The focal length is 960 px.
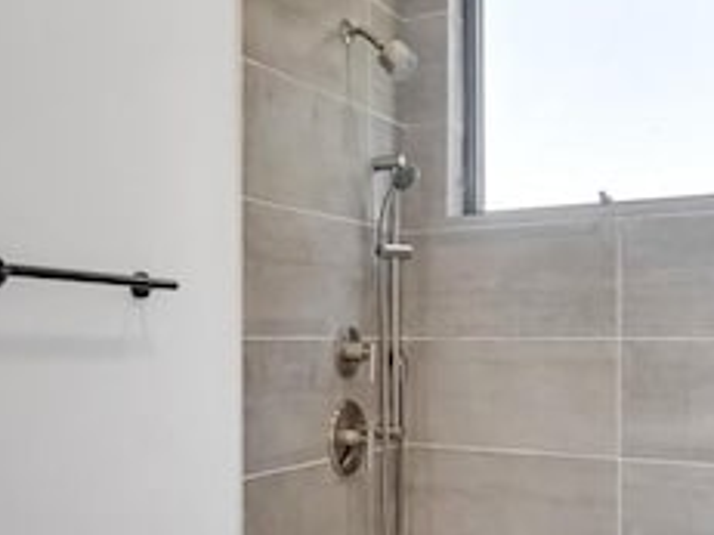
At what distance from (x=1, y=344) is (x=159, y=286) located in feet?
1.15

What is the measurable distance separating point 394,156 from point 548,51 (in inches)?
20.6

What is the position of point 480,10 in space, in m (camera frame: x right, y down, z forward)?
(0.34, -0.73, 2.88)

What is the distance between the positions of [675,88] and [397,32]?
77 centimetres

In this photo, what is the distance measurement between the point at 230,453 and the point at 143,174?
0.62 m

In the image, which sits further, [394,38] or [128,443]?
[394,38]

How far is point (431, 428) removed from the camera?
2729mm

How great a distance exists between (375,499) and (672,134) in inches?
48.5

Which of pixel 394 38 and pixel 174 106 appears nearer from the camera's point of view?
pixel 174 106

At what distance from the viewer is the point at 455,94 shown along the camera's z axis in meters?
2.79

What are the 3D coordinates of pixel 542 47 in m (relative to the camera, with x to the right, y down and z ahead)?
(0.51, -0.61, 2.81)

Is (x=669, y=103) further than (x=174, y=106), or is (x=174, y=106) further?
(x=669, y=103)

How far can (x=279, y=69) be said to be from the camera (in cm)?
226

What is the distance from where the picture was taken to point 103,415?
170cm

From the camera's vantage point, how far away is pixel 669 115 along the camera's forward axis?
2626 mm

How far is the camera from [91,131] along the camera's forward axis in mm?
1709

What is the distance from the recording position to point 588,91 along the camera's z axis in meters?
2.74

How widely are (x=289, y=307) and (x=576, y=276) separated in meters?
0.80

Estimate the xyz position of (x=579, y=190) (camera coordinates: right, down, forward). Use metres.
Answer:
(0.59, -0.20, 2.69)

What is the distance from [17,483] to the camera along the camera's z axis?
150 cm

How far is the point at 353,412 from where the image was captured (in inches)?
98.4
